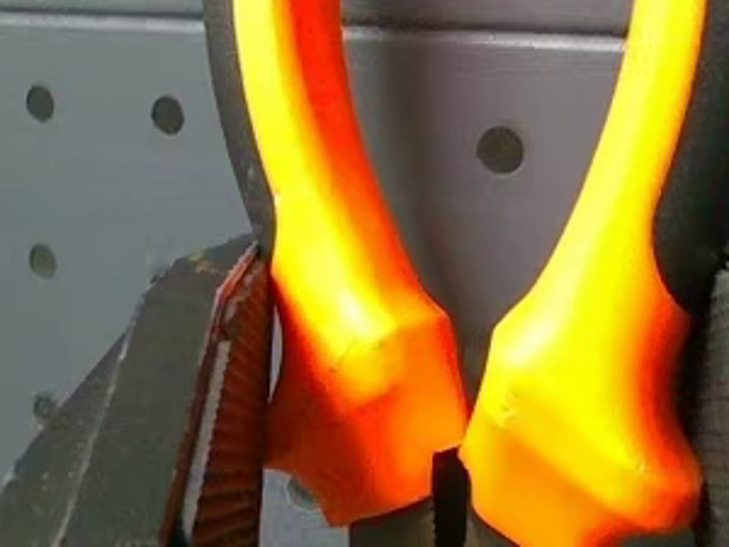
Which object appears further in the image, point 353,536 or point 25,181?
point 25,181

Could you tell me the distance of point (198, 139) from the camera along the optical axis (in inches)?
5.18

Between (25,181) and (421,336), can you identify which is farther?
(25,181)

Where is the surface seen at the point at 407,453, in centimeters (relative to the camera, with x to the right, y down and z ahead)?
(0.4, 1.6, 8.9)

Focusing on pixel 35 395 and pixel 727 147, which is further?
pixel 35 395

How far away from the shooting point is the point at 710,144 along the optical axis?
7.5 cm

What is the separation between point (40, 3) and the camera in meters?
0.14

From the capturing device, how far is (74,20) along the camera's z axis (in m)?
0.14

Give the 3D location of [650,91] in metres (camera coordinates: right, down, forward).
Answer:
(0.023, -0.014, 0.075)

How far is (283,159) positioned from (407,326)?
0.02 metres

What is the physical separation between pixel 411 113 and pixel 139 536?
0.221 feet

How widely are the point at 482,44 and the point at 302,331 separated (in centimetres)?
4.3

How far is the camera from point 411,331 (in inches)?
3.40

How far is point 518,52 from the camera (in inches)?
4.27

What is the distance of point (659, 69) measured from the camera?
0.07 meters

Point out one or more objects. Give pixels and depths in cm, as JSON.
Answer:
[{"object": "orange-and-black pliers", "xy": [577, 334], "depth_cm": 7.9}]

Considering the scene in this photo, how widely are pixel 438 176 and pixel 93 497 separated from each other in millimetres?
63

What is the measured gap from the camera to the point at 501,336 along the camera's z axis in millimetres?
83
